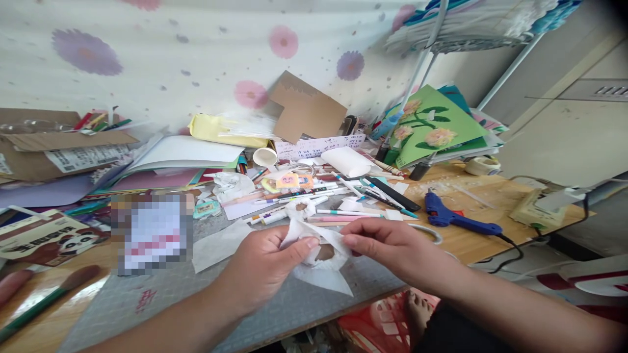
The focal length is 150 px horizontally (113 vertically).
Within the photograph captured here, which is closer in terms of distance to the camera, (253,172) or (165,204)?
(165,204)

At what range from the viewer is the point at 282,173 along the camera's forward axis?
1.171 ft

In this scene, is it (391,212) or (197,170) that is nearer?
(391,212)

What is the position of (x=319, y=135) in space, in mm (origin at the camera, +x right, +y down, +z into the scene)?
(18, -172, 502)

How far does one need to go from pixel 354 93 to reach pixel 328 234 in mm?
619

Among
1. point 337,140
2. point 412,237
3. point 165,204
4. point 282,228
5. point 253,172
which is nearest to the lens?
point 412,237

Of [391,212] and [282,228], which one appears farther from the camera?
[391,212]

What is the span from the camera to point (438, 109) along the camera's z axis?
0.410 metres

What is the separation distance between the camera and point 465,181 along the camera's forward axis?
1.452ft

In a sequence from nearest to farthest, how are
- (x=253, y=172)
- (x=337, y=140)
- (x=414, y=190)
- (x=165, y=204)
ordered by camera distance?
(x=165, y=204), (x=414, y=190), (x=253, y=172), (x=337, y=140)

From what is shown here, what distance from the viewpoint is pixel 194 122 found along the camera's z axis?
1.300 ft

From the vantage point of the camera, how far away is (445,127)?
0.389 meters

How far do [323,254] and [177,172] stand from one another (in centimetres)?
46.3

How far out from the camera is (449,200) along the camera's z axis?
36.6 cm

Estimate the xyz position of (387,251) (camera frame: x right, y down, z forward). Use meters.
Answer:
(0.067, 0.092, 0.138)

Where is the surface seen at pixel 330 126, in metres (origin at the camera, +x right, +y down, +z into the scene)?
(0.056, -0.217, 0.520)

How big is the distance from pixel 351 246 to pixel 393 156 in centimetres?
43.2

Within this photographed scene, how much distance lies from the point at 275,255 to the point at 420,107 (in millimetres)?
597

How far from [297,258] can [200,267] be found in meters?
0.182

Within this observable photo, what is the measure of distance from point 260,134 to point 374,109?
1.580 feet

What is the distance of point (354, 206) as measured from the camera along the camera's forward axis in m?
0.322

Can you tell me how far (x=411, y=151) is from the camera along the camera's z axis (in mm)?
441

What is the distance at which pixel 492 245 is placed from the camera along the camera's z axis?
0.877 feet
